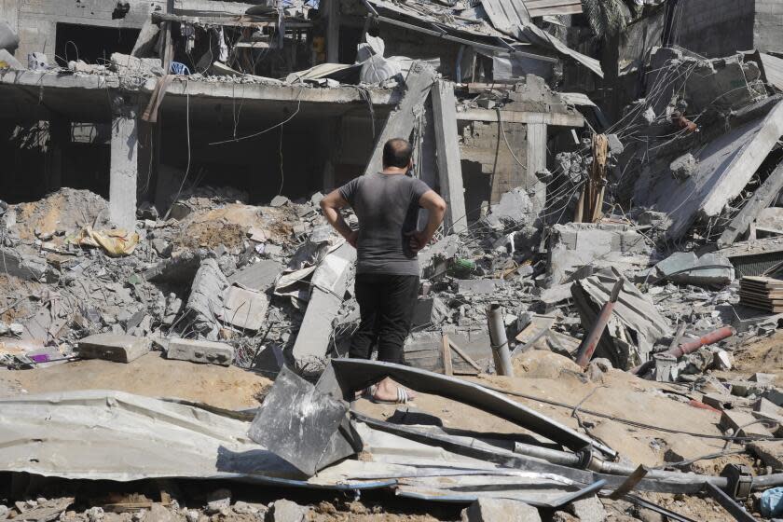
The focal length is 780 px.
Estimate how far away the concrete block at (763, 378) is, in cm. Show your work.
Edge pixels: (750, 377), (777, 379)
True span ~ 21.7 cm
Span in pixels = sqrt((777 - 750)**2 + (379 - 377)**2) = 27 px
Depth = focal length * true span / span in pixels = 780 * 21.7 / 27 = 626.9 cm
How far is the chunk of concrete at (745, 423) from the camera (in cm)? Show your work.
Edge pixels: (719, 421), (772, 434)
True span ~ 31.1 cm
Span in pixels = sqrt((772 - 719)**2 + (434 - 421)**2) = 55 px
Depth = focal length * true span / span in pixels = 780 * 31.1 / 55 = 441.1 cm
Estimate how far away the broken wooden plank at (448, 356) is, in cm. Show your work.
Edge pixels: (445, 332), (447, 375)
True span ~ 30.5 cm
Span in pixels = sqrt((447 - 445)**2 + (375 - 332)**2) = 43 px
Depth = focal length * true span / span in pixels = 780 * 30.5 / 43 = 553.3 cm
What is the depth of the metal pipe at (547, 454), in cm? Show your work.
Edge pixels: (513, 448), (581, 461)
True span ~ 31.2 cm
Span in pixels = sqrt((581 - 513)**2 + (461 - 448)**2) = 69 px
Depth = focal length * true span / span in pixels = 780 * 31.2 / 69 = 352.7 cm
